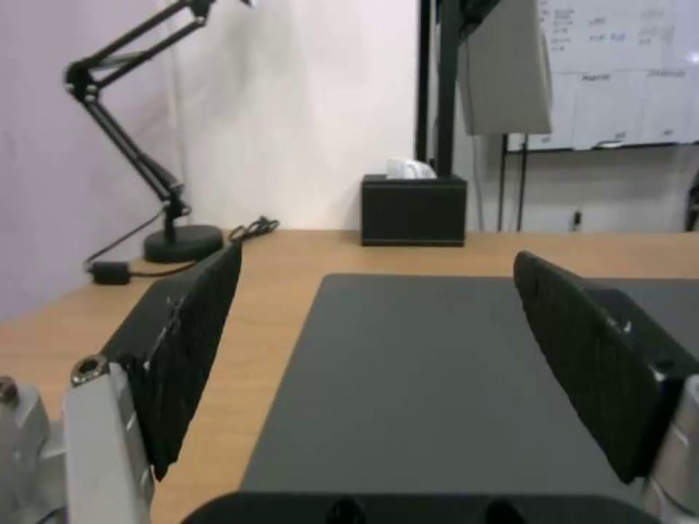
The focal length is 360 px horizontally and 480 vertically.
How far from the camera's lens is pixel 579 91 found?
257.6 cm

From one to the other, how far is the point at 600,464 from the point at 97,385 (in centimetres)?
29.9

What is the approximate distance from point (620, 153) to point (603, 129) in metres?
0.340

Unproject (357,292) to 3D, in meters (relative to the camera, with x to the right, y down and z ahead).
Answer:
(0.013, 0.030, 0.499)

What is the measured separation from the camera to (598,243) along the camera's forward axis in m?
0.685

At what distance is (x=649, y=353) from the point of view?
77mm

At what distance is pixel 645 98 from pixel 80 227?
3.397 m

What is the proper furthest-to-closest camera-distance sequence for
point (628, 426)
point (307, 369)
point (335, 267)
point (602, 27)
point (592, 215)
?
point (592, 215) → point (602, 27) → point (335, 267) → point (307, 369) → point (628, 426)

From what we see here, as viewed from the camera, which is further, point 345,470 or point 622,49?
point 622,49

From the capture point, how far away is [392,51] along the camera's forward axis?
0.742 m

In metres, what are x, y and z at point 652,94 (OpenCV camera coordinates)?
(2.214, -0.921, 2.552)

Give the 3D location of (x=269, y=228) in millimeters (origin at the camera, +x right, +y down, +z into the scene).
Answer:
(-180, -60, 798)

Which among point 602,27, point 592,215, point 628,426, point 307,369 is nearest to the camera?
point 628,426

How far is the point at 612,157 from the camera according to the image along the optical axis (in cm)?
279.2

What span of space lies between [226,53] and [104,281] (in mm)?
445

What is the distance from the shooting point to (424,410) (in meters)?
0.295

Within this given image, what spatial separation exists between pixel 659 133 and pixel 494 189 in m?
1.167

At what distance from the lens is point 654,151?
275.4cm

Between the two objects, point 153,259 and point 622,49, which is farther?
point 622,49

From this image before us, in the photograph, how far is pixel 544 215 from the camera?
9.670ft

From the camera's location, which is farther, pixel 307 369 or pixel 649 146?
pixel 649 146

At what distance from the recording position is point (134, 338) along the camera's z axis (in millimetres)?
83

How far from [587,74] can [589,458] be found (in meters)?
3.005
